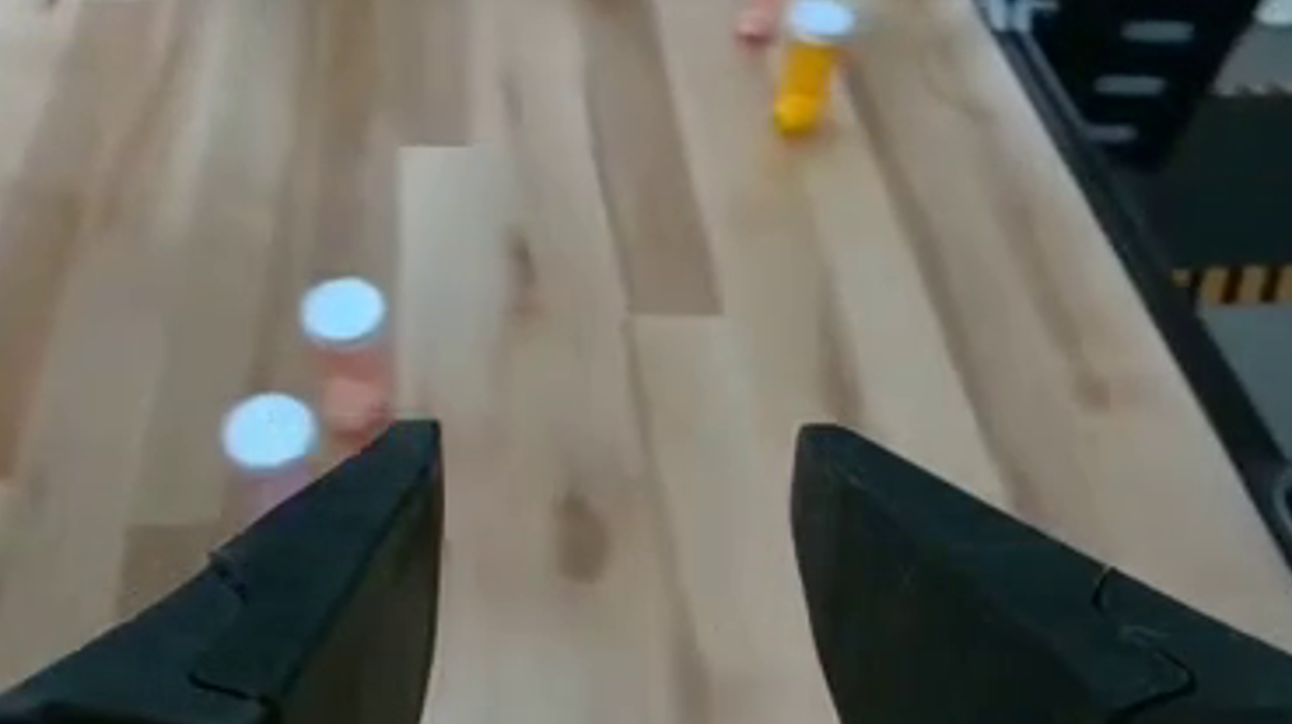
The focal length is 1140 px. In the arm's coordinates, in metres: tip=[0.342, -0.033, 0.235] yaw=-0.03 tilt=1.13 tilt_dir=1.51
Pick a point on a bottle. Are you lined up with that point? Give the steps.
Bottle: pixel (821, 22)
Where the gripper would land, going straight down: below the image
Error right in the image ≈ 0.126 m
Error up in the image ≈ 0.372 m
Image right, in the arm's axes = (cos(yaw), sin(yaw)) = (cos(-0.03), sin(-0.03)) = (1.000, -0.030)
Image up, in the arm's axes = (-sin(yaw), cos(yaw)) = (0.030, 1.000)
Move = error right * image right + error up * image up = 0.126 * (1.000, -0.030) + 0.372 * (0.030, 1.000) = (0.137, 0.368) m
New position = tip + move = (0.342, -0.033) + (0.137, 0.368) = (0.479, 0.335) m
Length of the move = sqrt(0.137^2 + 0.368^2) = 0.393 m
Lined up (within 0.02 m)? 0.393 >= 0.02, so no
